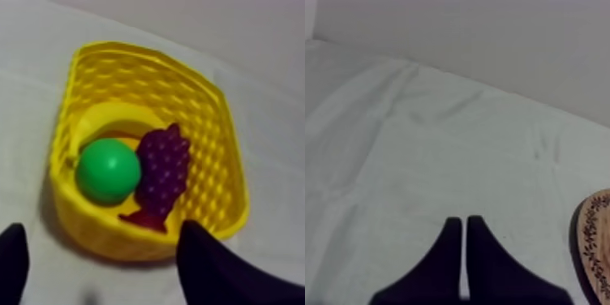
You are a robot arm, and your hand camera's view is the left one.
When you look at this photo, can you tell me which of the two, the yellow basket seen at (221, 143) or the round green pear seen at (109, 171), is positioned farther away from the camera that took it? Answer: the yellow basket
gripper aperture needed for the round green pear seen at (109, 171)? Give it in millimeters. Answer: 60 millimeters
